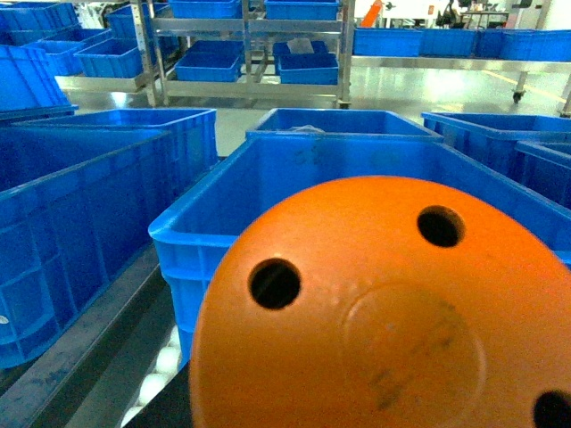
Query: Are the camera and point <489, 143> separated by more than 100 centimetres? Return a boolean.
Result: False
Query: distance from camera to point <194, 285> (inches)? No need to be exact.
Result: Looks like 10 inches.
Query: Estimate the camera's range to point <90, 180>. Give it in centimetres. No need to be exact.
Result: 41 centimetres.
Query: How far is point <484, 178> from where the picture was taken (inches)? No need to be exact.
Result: Close to 16 inches.
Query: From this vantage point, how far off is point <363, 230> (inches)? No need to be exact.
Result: That's 3 inches.
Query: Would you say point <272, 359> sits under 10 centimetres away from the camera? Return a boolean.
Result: True
